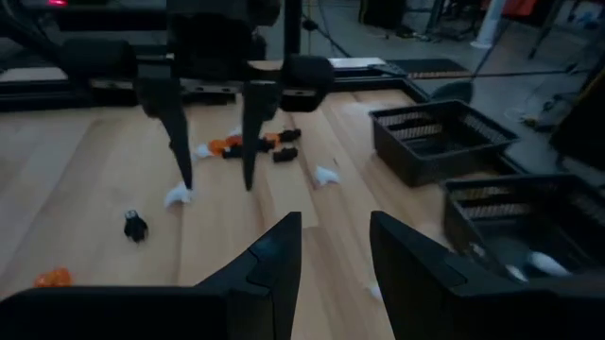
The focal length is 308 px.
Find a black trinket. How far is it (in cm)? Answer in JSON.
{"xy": [135, 224], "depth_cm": 28.6}
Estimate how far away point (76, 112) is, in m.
0.461
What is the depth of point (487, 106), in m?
2.447
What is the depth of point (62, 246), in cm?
27.4
